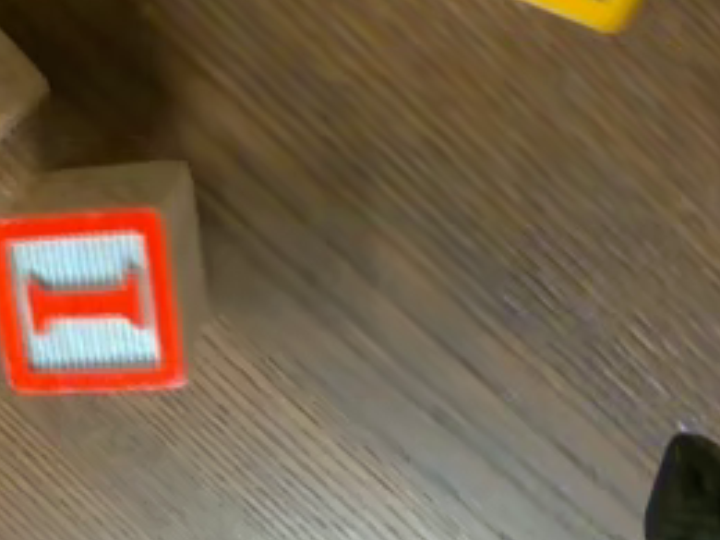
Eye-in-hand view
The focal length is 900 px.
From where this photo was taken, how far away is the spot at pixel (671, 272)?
0.170 m
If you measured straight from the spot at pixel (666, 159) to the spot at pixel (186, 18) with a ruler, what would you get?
0.083 m
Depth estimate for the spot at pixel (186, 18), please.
0.150 m
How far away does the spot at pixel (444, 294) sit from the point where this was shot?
0.170 m
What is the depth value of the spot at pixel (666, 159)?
0.163 m
